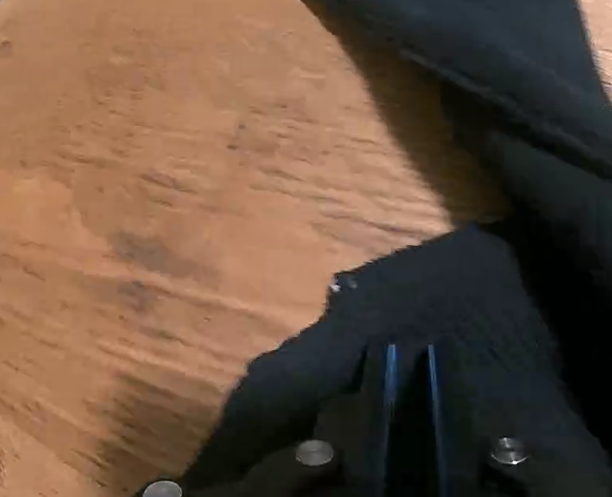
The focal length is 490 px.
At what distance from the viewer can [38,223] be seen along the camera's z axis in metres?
0.17

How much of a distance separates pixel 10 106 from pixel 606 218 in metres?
0.26

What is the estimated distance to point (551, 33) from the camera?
0.13 metres

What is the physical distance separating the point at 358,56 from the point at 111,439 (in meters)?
0.14

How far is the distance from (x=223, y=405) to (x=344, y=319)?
0.04m

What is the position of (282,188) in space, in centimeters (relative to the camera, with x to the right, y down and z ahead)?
(-0.7, -1.8, 14.2)

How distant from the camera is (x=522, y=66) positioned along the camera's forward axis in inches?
4.76

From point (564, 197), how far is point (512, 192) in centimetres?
1.4

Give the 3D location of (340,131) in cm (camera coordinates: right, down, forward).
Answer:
(1.0, -3.5, 14.3)

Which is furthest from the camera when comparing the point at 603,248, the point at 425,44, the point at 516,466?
the point at 425,44

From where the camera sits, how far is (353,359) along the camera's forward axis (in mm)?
118

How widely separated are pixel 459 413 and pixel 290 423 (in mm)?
46

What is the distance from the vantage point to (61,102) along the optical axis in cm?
19.5

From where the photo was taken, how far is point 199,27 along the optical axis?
182 millimetres

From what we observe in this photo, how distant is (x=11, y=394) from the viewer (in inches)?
5.89

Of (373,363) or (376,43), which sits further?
(376,43)

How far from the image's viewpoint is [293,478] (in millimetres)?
73

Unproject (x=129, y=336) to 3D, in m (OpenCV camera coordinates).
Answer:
(-0.055, 0.027, 0.141)

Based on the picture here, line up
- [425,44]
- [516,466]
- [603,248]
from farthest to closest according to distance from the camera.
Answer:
1. [425,44]
2. [603,248]
3. [516,466]

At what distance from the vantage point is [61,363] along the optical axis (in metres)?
0.15

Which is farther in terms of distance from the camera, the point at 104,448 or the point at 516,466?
the point at 104,448

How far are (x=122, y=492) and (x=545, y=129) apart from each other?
6.22 inches

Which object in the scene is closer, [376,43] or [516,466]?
[516,466]
